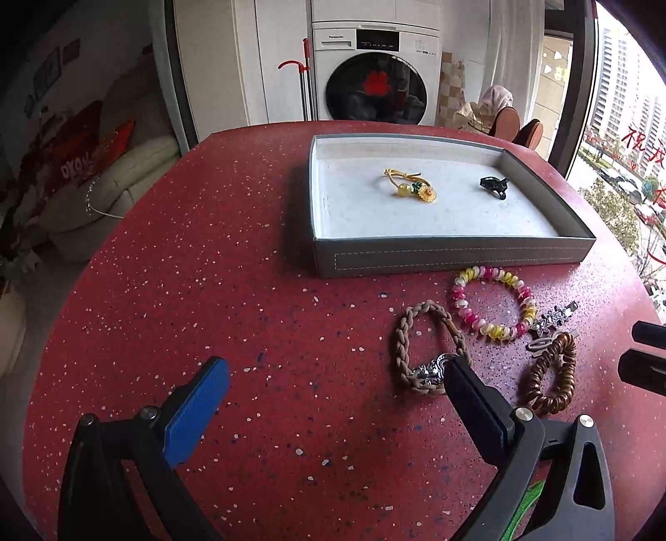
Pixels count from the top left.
(1) What's the camera-distance offset of the washing machine near (375, 71) beyond the grey tray near (454, 254)? Give it in inches.
Solution: Approx. 28 in.
(2) distance from the round red speckled table near (208, 291) to the star hair clip near (556, 318)? Give it in inches.
Solution: Approx. 11 in.
(3) At what distance from the camera does the round red speckled table near (208, 291) appear? Give it in inches.
Solution: Approx. 7 in.
(4) Report the depth value at the star hair clip near (556, 318). Give it in inches.
Solution: Approx. 6 in.
(5) Estimate how far from the lens the surface at (181, 163) is. Give it in inches.
Solution: Approx. 15 in.
(6) the depth at the surface at (402, 271)? Give it in inches.
Solution: Approx. 7 in.
(7) What is the true 3D distance from the washing machine near (375, 71) to the grey tray near (454, 254)? Give it in inches.
Solution: Approx. 48 in.
